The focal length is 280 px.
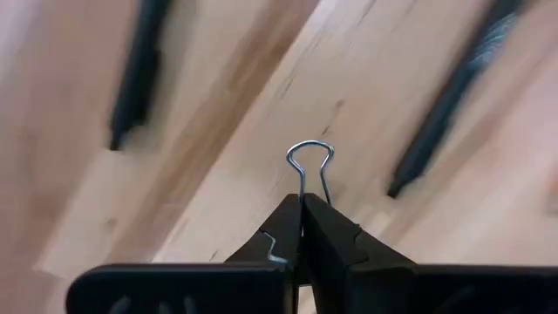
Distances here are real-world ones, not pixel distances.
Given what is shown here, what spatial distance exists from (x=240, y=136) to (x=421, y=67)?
0.269 feet

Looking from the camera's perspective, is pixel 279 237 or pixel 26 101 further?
pixel 26 101

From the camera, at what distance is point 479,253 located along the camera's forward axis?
0.149 metres

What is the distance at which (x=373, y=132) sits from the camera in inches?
4.92

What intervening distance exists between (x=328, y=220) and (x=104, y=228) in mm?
108

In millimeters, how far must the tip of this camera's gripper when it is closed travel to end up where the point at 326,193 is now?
25

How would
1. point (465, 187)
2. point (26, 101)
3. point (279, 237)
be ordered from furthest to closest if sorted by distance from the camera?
point (465, 187) > point (26, 101) > point (279, 237)

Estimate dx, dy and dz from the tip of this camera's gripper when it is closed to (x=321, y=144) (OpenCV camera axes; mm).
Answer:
(8, -26, 15)

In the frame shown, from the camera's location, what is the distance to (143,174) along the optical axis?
0.123m

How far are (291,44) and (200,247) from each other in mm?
101

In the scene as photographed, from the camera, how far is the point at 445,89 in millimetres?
117

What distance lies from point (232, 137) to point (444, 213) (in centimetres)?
11.0

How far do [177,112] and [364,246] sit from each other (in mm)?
89

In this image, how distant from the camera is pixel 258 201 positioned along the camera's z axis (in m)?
0.131

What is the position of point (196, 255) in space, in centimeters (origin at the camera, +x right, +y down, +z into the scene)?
(-4.1, 4.6, 13.7)

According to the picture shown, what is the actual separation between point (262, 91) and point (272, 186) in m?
0.042

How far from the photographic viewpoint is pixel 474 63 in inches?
4.37

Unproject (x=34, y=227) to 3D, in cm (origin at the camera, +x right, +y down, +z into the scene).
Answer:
(-11.2, 3.1, 12.7)

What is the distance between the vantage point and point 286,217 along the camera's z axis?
0.081 m

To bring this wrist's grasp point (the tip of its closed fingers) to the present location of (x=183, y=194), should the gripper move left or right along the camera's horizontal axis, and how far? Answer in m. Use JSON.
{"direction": "left", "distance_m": 0.054}

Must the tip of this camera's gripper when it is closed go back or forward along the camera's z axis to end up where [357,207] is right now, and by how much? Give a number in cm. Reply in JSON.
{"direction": "forward", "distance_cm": 2.6}

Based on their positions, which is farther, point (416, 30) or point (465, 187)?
point (465, 187)

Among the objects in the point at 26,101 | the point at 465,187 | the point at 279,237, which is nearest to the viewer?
the point at 279,237

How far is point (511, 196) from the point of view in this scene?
14.0 centimetres

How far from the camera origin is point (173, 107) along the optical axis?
116mm

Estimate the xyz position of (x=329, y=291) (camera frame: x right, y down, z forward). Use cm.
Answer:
(1.2, 3.4, 7.2)
